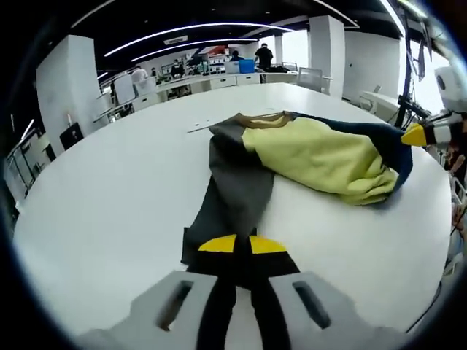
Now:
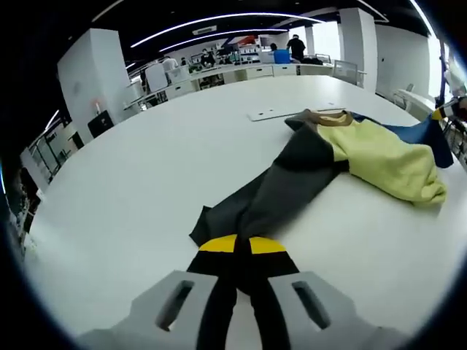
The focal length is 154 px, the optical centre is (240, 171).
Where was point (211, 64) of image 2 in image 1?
[180, 75]
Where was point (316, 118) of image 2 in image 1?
[245, 122]
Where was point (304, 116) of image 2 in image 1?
[232, 120]
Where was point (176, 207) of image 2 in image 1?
[114, 206]
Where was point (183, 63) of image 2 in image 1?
[153, 74]
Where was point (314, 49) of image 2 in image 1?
[282, 58]
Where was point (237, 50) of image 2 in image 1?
[206, 61]
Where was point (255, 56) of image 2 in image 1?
[223, 66]
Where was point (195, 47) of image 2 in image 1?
[166, 57]
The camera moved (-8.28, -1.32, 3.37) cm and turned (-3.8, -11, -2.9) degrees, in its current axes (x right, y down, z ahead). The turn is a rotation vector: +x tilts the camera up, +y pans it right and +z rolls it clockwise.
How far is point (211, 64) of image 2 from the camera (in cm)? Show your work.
Match in image 1: (180, 75)
Lens distortion: too large to triangulate
Estimated depth ≈ 441.2 cm
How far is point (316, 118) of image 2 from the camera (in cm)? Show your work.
Match in image 1: (245, 122)
Lens distortion: too large to triangulate
Estimated depth ≈ 27.8 cm
